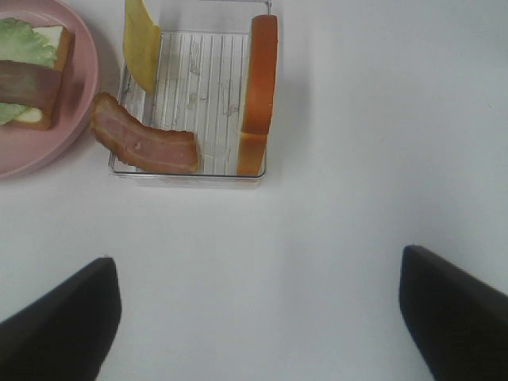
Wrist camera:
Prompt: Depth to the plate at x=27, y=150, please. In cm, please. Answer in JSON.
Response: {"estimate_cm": 38.5}

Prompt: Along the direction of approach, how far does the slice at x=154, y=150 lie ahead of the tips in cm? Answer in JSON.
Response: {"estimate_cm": 24.6}

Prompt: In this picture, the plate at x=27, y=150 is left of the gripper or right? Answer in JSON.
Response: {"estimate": "left"}

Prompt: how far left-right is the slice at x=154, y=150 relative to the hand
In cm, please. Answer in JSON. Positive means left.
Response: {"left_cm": 8.6}

